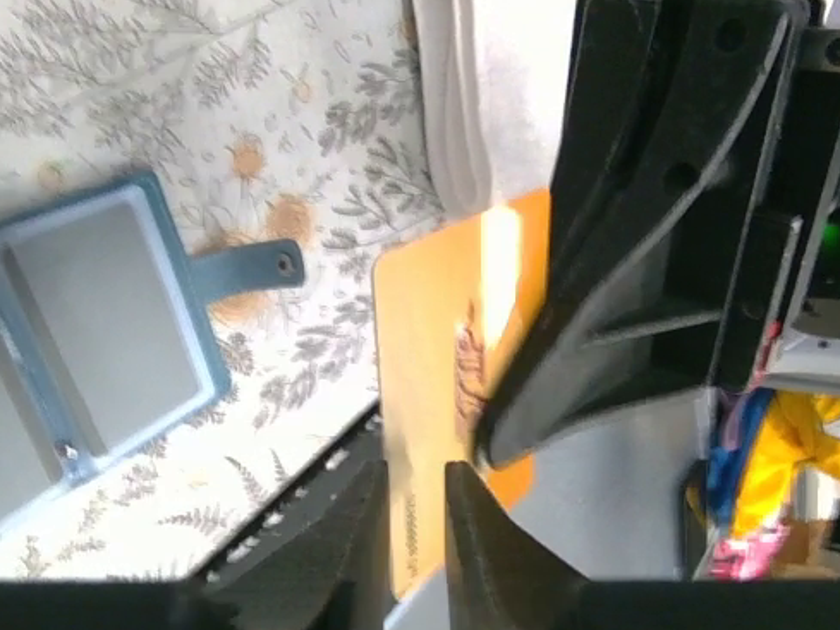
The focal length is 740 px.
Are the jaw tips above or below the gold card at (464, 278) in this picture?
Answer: The jaw tips appear below the gold card at (464, 278) in the picture.
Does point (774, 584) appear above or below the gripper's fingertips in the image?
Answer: In the image, point (774, 584) is below the gripper's fingertips.
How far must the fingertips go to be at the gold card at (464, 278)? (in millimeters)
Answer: The Euclidean distance from the gripper fingertips to the gold card at (464, 278) is 39 mm.
